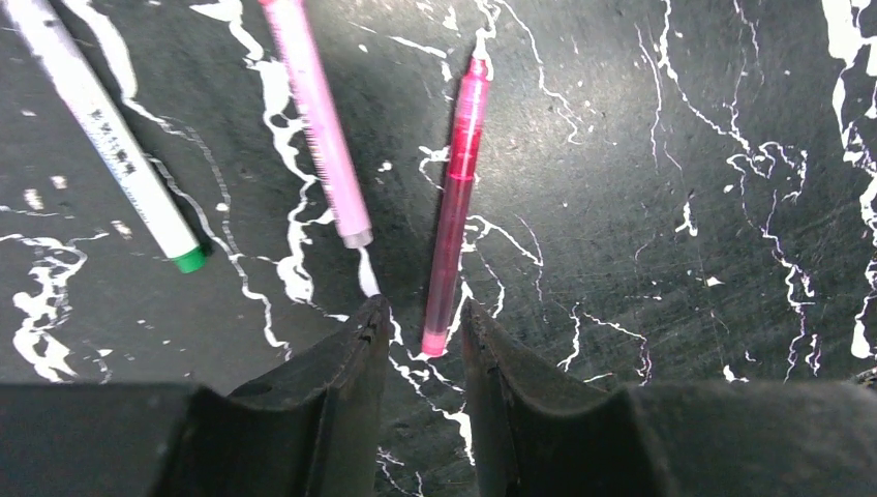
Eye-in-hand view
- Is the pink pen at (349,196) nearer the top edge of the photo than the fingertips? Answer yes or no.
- Yes
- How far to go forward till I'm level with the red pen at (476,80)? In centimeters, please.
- 5.4 centimeters
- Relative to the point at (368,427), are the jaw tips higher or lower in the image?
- Higher
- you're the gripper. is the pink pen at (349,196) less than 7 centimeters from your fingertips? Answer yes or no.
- Yes
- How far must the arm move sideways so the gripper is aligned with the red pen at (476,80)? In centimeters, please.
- Right by 1.7 centimeters
